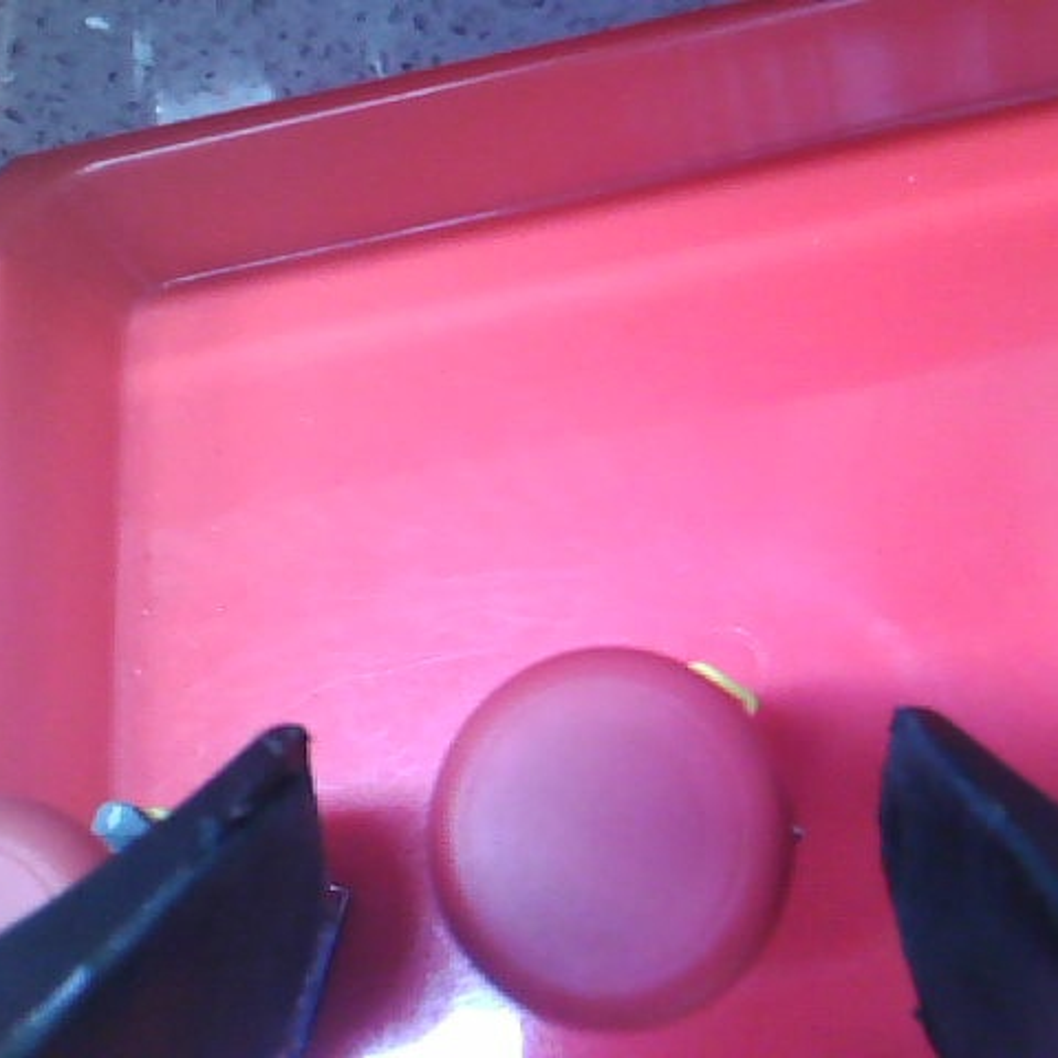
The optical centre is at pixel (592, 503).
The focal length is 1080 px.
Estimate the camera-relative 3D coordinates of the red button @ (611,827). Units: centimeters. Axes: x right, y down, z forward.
0.2, 3.3, 11.1
